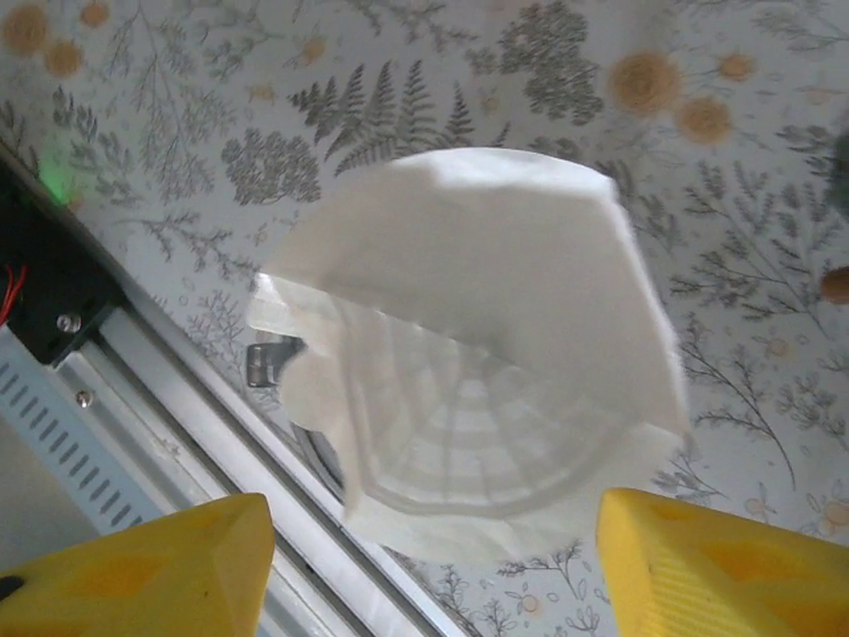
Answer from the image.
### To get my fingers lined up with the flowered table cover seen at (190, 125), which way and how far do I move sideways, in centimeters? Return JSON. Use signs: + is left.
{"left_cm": 16.1}

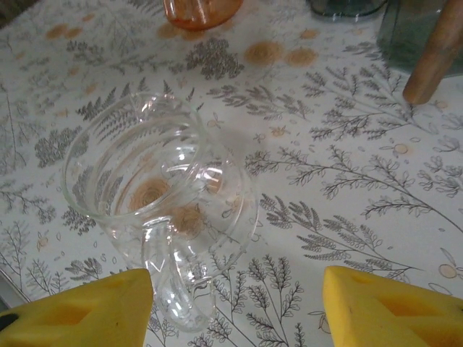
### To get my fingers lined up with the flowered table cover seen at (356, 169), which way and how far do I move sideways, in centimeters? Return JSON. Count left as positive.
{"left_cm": -9.2}

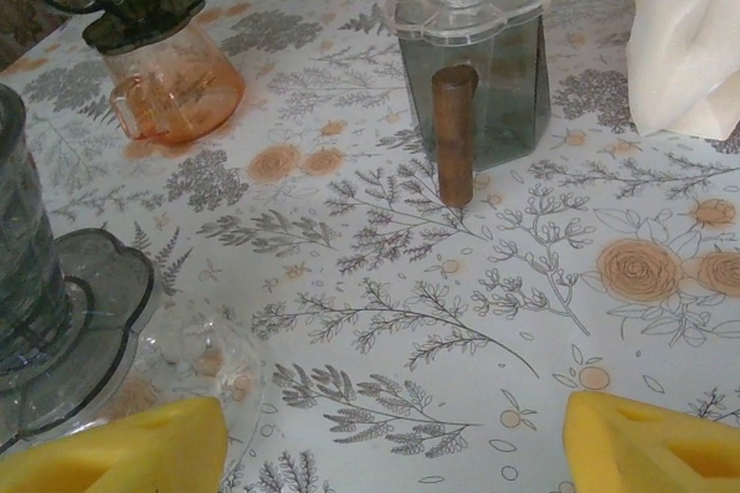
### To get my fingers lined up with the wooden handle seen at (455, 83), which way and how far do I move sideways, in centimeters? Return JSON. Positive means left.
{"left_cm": -3.1}

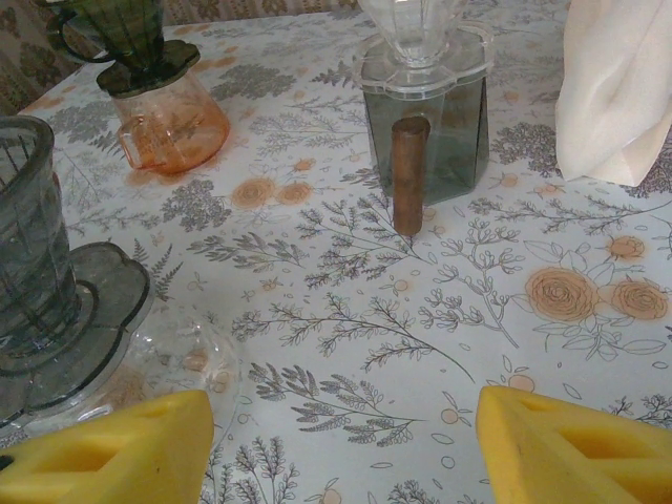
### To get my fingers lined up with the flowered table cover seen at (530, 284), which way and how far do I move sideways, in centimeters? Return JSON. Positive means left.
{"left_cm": -12.0}

